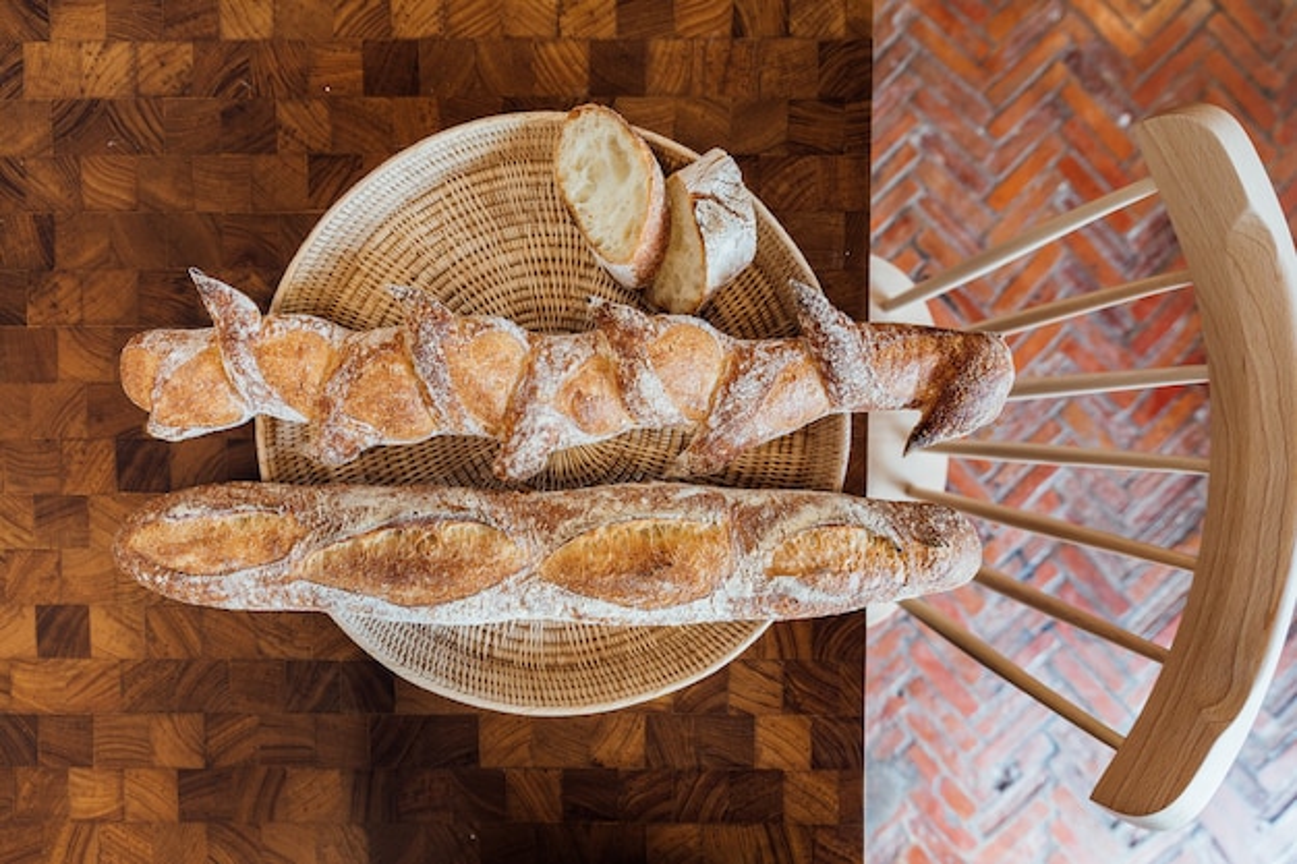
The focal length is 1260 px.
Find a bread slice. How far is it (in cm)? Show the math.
Pixel: (614, 193)
Edges: (583, 106), (645, 284)
Apparent span = √((645 - 583)² + (284 - 106)²) = 188 px
Real span ≈ 10.8 cm
Distance = focal length · real span / apparent span = 1260 · 10.8 / 188 = 72.4 cm
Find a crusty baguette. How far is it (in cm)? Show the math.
Pixel: (556, 378)
Edges: (121, 371), (1010, 384)
Apparent span = √((1010 - 121)² + (384 - 371)²) = 889 px
Real span ≈ 49.9 cm
Distance = focal length · real span / apparent span = 1260 · 49.9 / 889 = 70.7 cm
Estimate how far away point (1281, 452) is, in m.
0.54
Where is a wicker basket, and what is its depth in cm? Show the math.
Pixel: (535, 282)
Edges: (440, 133), (622, 705)
Apparent span = √((622 - 440)² + (705 - 133)²) = 600 px
Real span ≈ 36.3 cm
Distance = focal length · real span / apparent span = 1260 · 36.3 / 600 = 76.2 cm
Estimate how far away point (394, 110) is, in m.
0.81
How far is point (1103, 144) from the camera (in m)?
0.99
